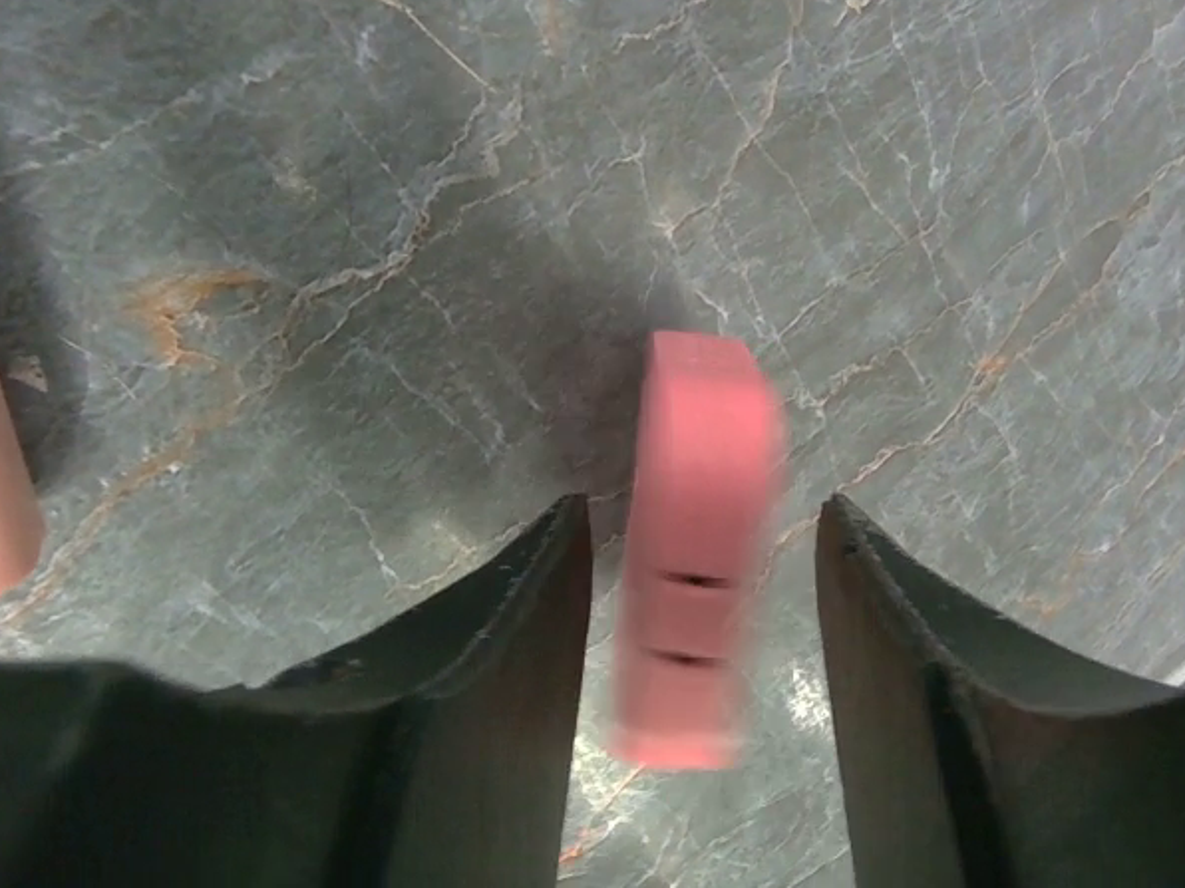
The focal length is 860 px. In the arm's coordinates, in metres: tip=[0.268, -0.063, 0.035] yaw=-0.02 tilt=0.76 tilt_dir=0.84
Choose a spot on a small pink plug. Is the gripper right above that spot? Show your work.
Small pink plug: at (690, 571)
Where the gripper would land: (704, 510)
Error right in the picture ~ -0.009 m
Error up in the picture ~ -0.004 m
Picture right, in the arm's axes = (cos(yaw), sin(yaw)) = (cos(-0.02), sin(-0.02)) = (1.000, -0.020)
Picture up, in the arm's axes = (-sin(yaw), cos(yaw)) = (0.020, 1.000)
Move = error right * picture right + error up * picture up = -0.009 * (1.000, -0.020) + (-0.004) * (0.020, 1.000) = (-0.009, -0.004) m
Target = tip + move = (0.268, -0.063) + (-0.009, -0.004) = (0.259, -0.067) m
Length of the move = sqrt((-0.009)**2 + (-0.004)**2) = 0.010 m
Lined up (within 0.02 m)? 0.010 < 0.02, so yes
